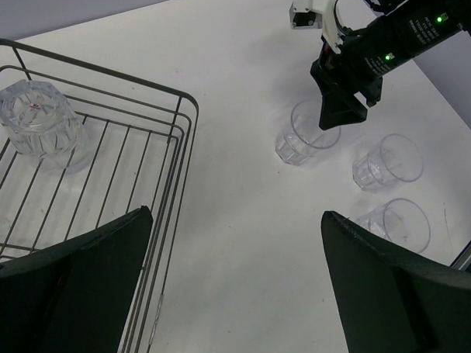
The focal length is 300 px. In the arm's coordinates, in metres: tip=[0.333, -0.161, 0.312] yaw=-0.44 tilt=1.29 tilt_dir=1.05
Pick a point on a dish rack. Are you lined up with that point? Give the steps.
Dish rack: pixel (142, 138)
Where the gripper would land if it went straight down: (184, 272)
Offset right in the picture ≈ -0.081 m
Offset up in the picture ≈ 0.193 m
Picture right, in the arm's axes = (cos(yaw), sin(yaw)) = (cos(-0.44), sin(-0.44)) = (0.905, -0.426)
Picture up, in the arm's axes = (-sin(yaw), cos(yaw)) = (0.426, 0.905)
Move = offset right * picture right + offset up * picture up = -0.081 * (0.905, -0.426) + 0.193 * (0.426, 0.905) = (0.009, 0.209) m
Target = tip + move = (0.333, -0.161) + (0.009, 0.209) = (0.342, 0.048) m
Length of the move = sqrt(0.009^2 + 0.209^2) = 0.209 m
Lined up (within 0.02 m)? 0.209 >= 0.02, so no
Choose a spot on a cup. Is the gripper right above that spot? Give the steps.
Cup: pixel (300, 139)
Where the gripper would land if it went straight down: (184, 272)
Offset right in the picture ≈ 0.181 m
Offset up in the picture ≈ 0.232 m
Picture right, in the arm's axes = (cos(yaw), sin(yaw)) = (cos(-0.44), sin(-0.44)) = (0.905, -0.426)
Picture up, in the arm's axes = (-sin(yaw), cos(yaw)) = (0.426, 0.905)
Move = offset right * picture right + offset up * picture up = 0.181 * (0.905, -0.426) + 0.232 * (0.426, 0.905) = (0.263, 0.133) m
Target = tip + move = (0.333, -0.161) + (0.263, 0.133) = (0.596, -0.028) m
Length of the move = sqrt(0.263^2 + 0.133^2) = 0.295 m
Lined up (within 0.02 m)? 0.295 >= 0.02, so no
